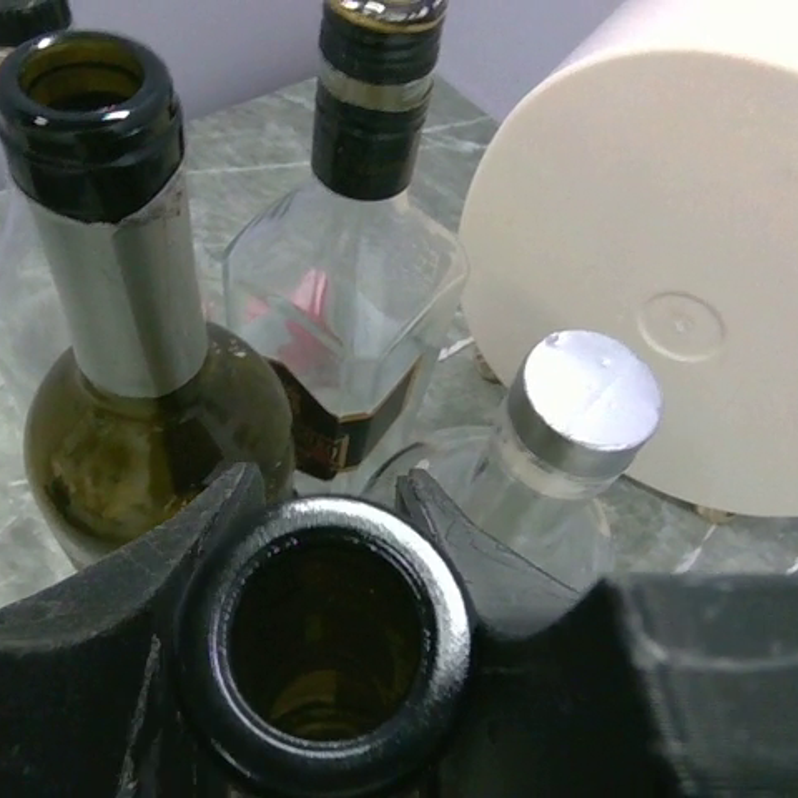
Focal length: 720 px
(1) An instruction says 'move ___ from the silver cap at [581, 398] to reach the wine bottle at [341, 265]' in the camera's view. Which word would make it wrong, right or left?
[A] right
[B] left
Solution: A
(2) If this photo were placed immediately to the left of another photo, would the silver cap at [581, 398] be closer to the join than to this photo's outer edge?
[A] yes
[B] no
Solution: A
